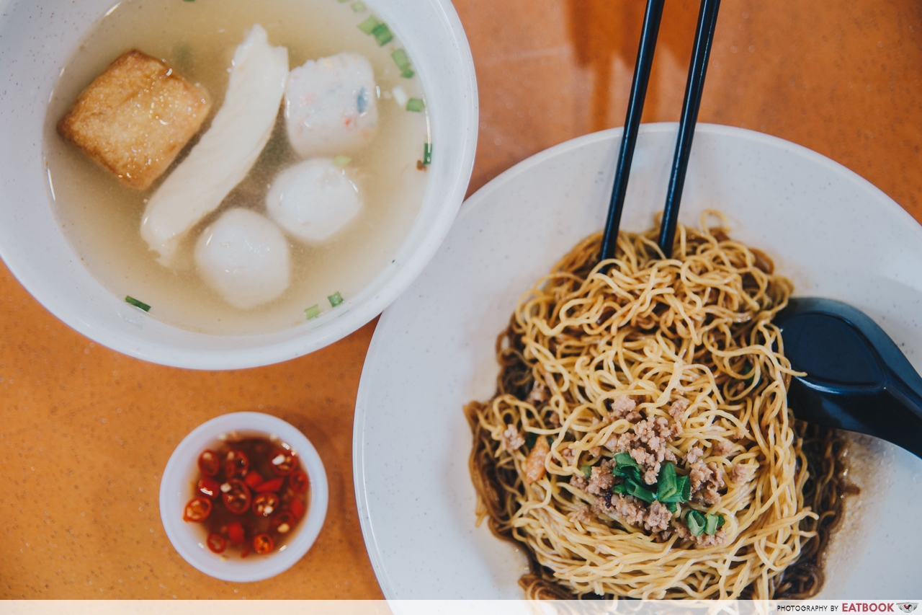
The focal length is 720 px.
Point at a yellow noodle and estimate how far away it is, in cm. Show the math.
Position in the image: (654, 367)
Edges: (629, 594), (654, 228)
Span in the image = sqrt((654 - 629)^2 + (594 - 228)^2) = 367 px
Physical span: about 14.5 cm
Depth = focal length * physical span / span in the image = 720 * 14.5 / 367 = 28.4 cm
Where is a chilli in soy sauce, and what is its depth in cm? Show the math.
Position in the image: (248, 496)
Edges: (206, 530), (297, 456)
Span in the image = sqrt((297 - 206)^2 + (530 - 456)^2) = 117 px
Physical span: about 4.9 cm
Depth = focal length * physical span / span in the image = 720 * 4.9 / 117 = 30.2 cm
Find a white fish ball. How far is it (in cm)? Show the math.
Position in the image: (331, 105)
Edges: (306, 157), (354, 53)
Span in the image = sqrt((354 - 306)^2 + (157 - 53)^2) = 115 px
Physical span: about 4.4 cm
Depth = focal length * physical span / span in the image = 720 * 4.4 / 115 = 27.5 cm
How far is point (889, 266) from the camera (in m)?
0.283
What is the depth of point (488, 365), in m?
0.298
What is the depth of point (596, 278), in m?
0.286
